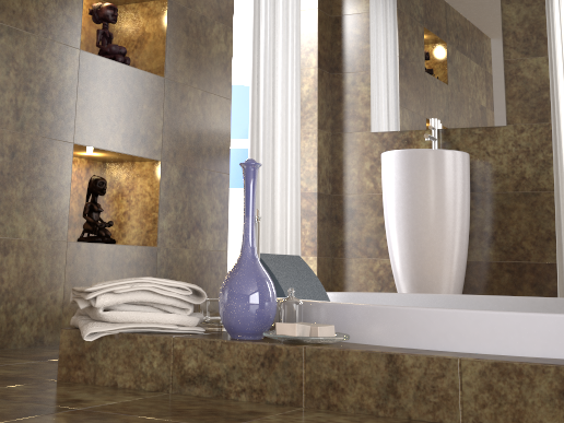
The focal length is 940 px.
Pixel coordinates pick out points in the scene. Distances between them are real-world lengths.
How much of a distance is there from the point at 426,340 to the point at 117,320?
726 mm

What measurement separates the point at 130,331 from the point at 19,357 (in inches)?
29.1

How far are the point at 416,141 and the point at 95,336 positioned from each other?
3.37 metres

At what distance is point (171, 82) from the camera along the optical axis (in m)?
4.07

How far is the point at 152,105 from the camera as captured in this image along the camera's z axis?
155 inches

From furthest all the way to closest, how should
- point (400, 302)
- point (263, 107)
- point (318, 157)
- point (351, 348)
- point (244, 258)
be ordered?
point (318, 157) > point (263, 107) > point (400, 302) > point (244, 258) > point (351, 348)

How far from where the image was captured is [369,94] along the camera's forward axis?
218 inches

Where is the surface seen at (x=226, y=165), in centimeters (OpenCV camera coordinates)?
(-26, -22, 451)

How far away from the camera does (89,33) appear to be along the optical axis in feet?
13.1

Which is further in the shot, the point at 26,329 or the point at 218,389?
the point at 26,329

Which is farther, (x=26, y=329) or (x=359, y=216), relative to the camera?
(x=359, y=216)

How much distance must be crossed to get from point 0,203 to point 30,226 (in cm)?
17

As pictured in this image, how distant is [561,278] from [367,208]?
1.10m

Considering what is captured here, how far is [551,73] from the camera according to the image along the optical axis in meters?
5.03

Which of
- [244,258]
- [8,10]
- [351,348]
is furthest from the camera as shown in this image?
[8,10]

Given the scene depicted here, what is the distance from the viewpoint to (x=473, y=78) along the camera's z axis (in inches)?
207

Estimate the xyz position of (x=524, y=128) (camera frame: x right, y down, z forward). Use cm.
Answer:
(129, -45, 513)

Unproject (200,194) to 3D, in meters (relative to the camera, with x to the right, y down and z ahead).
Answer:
(-0.37, -0.08, 4.29)

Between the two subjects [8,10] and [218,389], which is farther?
[8,10]

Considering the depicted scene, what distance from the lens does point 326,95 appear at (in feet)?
18.3

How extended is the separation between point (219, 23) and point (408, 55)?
1.42 meters

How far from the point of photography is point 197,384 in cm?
223

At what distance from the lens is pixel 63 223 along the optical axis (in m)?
3.44
